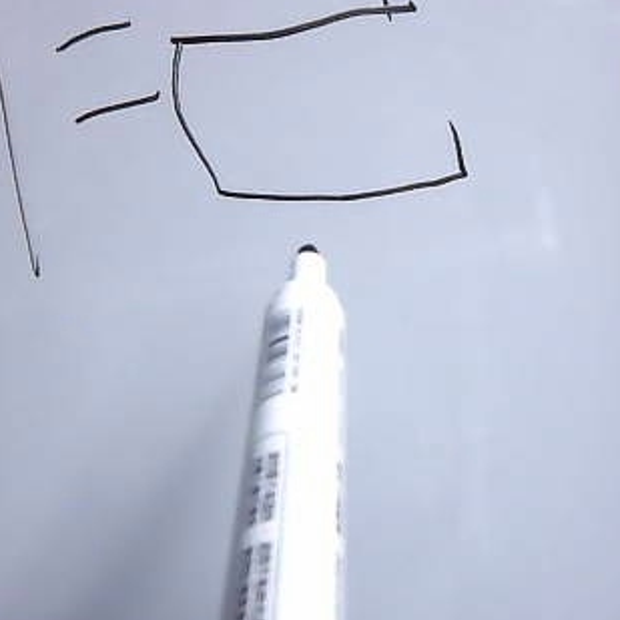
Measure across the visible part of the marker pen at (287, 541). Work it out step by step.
Actual span ≈ 1.4 cm
Opposite edges: (235, 533), (342, 550)
Span in pixels = √((342 − 235)² + (550 − 533)²) = 108 px
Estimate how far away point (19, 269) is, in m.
0.403
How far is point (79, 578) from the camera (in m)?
0.471
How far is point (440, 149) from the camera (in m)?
0.357
